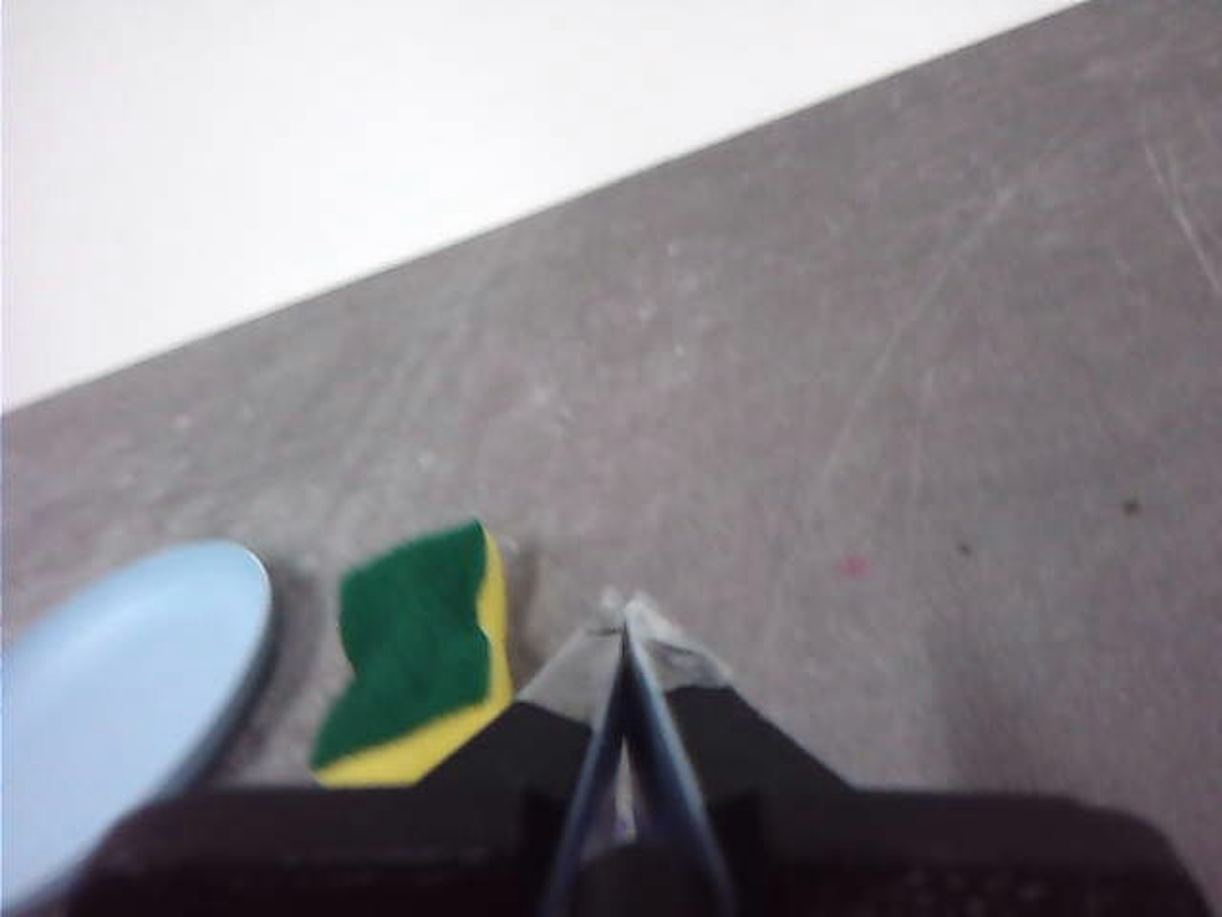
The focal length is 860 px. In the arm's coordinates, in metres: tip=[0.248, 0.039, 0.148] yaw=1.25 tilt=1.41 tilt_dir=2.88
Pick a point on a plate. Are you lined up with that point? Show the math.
Plate: pixel (126, 696)
Spot straight below the gripper: below the picture
Offset right in the picture ~ -0.295 m
Offset up in the picture ~ 0.190 m
Picture right, in the arm's axes = (cos(yaw), sin(yaw)) = (cos(1.25), sin(1.25)) = (0.315, 0.949)
Picture up, in the arm's axes = (-sin(yaw), cos(yaw)) = (-0.949, 0.315)
Move = offset right * picture right + offset up * picture up = -0.295 * (0.315, 0.949) + 0.190 * (-0.949, 0.315) = (-0.273, -0.220) m
New position = tip + move = (0.248, 0.039) + (-0.273, -0.220) = (-0.025, -0.181) m
Length of the move = sqrt((-0.273)**2 + (-0.220)**2) = 0.351 m
Lined up (within 0.02 m)? 0.351 >= 0.02, so no
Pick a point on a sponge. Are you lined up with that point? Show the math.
Sponge: pixel (415, 654)
Spot straight below the gripper: below the picture
Offset right in the picture ~ -0.115 m
Offset up in the picture ~ 0.128 m
Picture right, in the arm's axes = (cos(yaw), sin(yaw)) = (cos(1.25), sin(1.25)) = (0.315, 0.949)
Picture up, in the arm's axes = (-sin(yaw), cos(yaw)) = (-0.949, 0.315)
Move = offset right * picture right + offset up * picture up = -0.115 * (0.315, 0.949) + 0.128 * (-0.949, 0.315) = (-0.158, -0.069) m
New position = tip + move = (0.248, 0.039) + (-0.158, -0.069) = (0.090, -0.030) m
Length of the move = sqrt((-0.158)**2 + (-0.069)**2) = 0.172 m
Lined up (within 0.02 m)? 0.172 >= 0.02, so no
